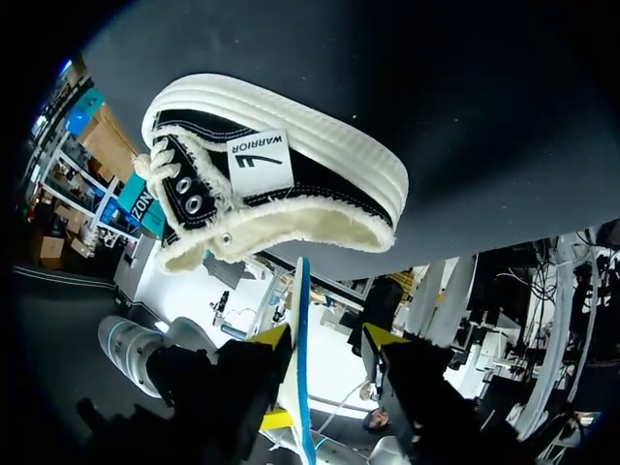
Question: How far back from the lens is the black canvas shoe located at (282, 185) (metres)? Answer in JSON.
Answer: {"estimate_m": 0.103}

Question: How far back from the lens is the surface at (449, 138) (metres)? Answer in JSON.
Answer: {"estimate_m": 0.083}

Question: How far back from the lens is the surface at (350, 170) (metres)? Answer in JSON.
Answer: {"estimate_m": 0.106}

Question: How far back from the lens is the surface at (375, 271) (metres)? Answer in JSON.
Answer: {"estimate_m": 0.382}

